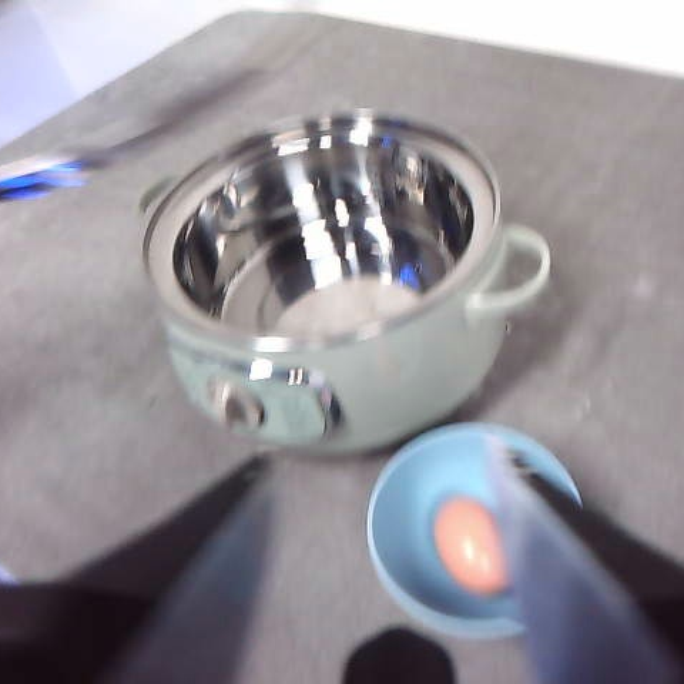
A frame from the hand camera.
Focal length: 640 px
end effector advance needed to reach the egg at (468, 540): 19 centimetres
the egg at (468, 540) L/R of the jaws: right
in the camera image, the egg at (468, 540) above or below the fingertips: below
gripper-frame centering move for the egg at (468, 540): right 5 centimetres, down 17 centimetres
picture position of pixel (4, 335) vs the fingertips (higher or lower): higher
